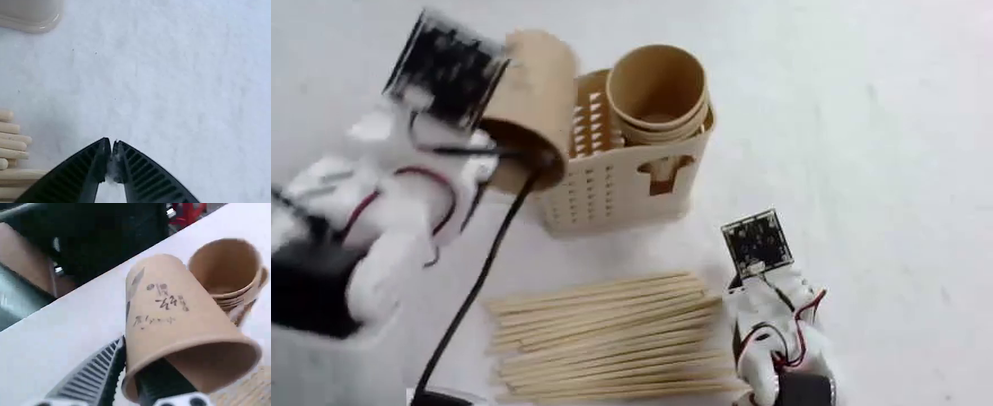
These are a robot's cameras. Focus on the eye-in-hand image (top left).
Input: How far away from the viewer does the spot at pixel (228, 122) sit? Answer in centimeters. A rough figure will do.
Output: Estimated at 22cm.
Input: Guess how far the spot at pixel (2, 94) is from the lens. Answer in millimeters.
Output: I'd estimate 170mm.
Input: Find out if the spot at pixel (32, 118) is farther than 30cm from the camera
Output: No.
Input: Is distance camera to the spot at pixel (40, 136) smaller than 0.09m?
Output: No.
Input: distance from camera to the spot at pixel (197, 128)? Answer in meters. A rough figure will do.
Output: It's about 0.21m away.
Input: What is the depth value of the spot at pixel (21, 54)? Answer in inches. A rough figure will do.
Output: 7in or so.
